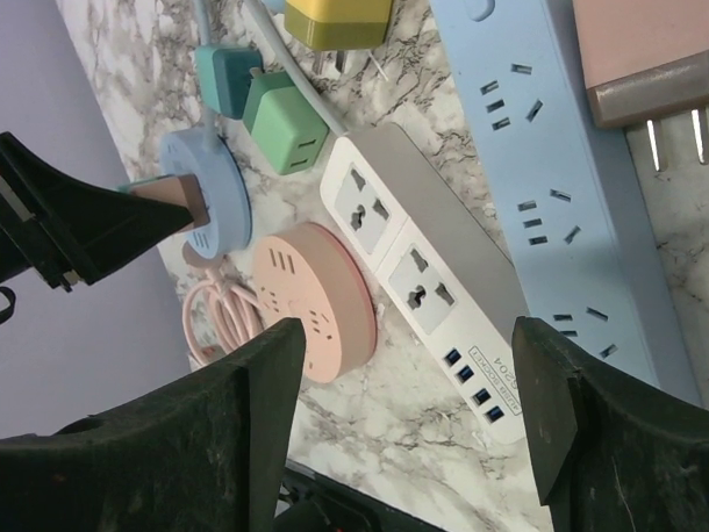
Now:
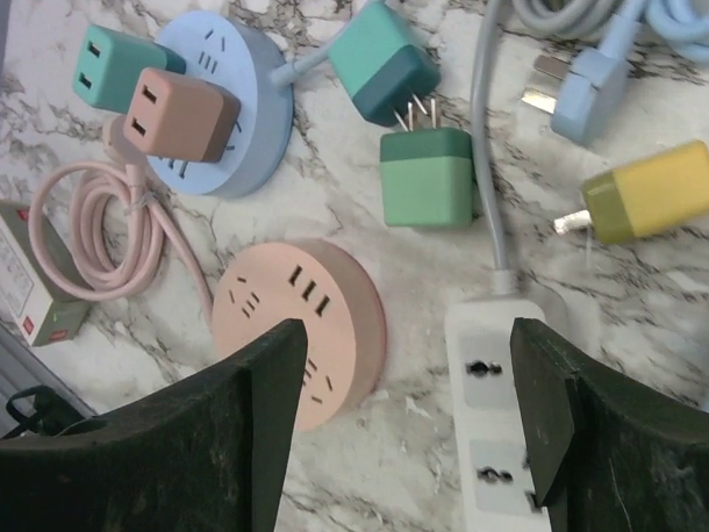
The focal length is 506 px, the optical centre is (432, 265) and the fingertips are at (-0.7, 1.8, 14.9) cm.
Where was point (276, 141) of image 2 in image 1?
[234, 184]
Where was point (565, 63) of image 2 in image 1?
out of view
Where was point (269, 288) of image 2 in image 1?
[275, 282]
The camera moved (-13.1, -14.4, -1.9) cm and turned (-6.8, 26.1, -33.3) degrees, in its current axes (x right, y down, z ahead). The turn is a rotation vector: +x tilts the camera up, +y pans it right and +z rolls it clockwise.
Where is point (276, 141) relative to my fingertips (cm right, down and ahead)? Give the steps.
In image 1: (234, 184)
Lens distortion: small
Corrected for the turn = (234, 184) rotated by (6.8, -26.1, 33.3) degrees = (24, -130)
Shift in y = -130 - 141 = -271 px
Pixels from centre = -130 - 265 = -395 px
Depth = (focal length * move down - pixels from centre * move ahead) / shift = (506 * (-14.4) - (-395) * (-1.9)) / (-271) = (-7286.4 - 750.5) / (-271) = -8036.9 / (-271) = 29.7 cm
Right of the camera = (x - centre x) * depth / focal length = (276 - 432) * 29.7 / 506 = -9.2 cm
Down from the camera = (y - centre y) * depth / focal length = (141 - 265) * 29.7 / 506 = -7.3 cm
Offset = (right, down, depth) - fingertips = (-9.2, -7.3, 29.7) - (-0.7, 1.8, 14.9) = (-8.5, -9.1, 14.8) cm
Would the fingertips close on that exact spot? no
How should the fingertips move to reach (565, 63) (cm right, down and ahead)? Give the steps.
In image 1: out of view, so can't triangulate
Depth: about 21.3 cm
Right of the camera = (x - centre x) * depth / focal length = (565 - 432) * 21.3 / 506 = 5.6 cm
Down from the camera = (y - centre y) * depth / focal length = (63 - 265) * 21.3 / 506 = -8.5 cm
Offset = (right, down, depth) - fingertips = (5.6, -8.5, 21.3) - (-0.7, 1.8, 14.9) = (6.3, -10.3, 6.4) cm
Would the fingertips close on that exact spot? no
